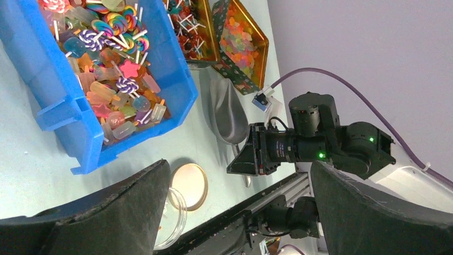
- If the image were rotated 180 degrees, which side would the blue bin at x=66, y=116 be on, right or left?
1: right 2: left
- 1
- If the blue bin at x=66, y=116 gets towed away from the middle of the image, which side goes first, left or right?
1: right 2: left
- 2
